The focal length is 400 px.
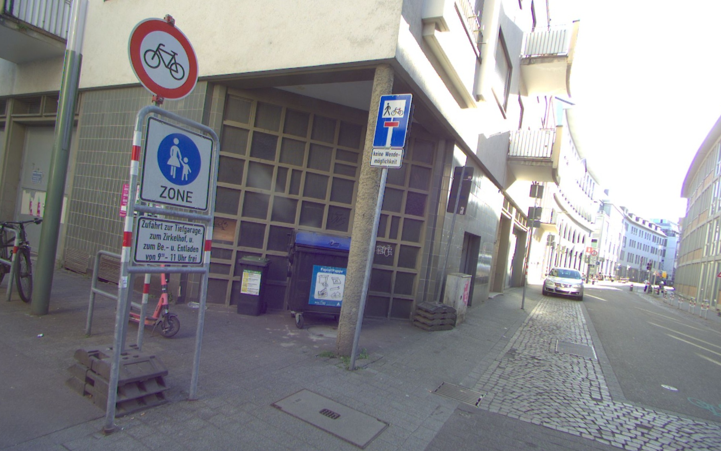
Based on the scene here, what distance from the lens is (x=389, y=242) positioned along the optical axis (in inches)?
294

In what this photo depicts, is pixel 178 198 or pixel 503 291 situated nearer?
pixel 178 198

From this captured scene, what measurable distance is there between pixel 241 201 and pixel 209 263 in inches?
146

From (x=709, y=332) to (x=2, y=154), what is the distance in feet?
71.9

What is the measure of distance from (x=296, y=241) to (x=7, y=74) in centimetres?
979

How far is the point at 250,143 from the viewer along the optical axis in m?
6.83

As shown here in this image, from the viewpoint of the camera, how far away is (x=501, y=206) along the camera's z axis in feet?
43.6

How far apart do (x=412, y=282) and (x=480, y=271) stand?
443cm

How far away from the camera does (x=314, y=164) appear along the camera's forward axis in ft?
23.6

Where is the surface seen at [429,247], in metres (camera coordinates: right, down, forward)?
(1.36, 0.42, 7.79)

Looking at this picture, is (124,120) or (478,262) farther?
(478,262)

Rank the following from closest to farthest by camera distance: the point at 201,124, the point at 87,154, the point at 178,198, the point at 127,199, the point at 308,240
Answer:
1. the point at 178,198
2. the point at 308,240
3. the point at 201,124
4. the point at 127,199
5. the point at 87,154

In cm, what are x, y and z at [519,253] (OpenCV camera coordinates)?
(882, 152, 2201)

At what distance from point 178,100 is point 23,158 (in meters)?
10.2

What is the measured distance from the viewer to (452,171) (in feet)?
25.9

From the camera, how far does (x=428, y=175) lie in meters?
7.87

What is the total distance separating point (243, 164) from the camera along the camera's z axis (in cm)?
685

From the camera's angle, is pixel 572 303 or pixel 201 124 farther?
pixel 572 303

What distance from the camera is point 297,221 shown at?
7071 mm

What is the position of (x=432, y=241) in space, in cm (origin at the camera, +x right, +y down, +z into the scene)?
(143, 31, 783)

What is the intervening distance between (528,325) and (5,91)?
14.3 metres

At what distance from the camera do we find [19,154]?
1029 centimetres

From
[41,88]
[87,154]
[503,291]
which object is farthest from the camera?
[503,291]
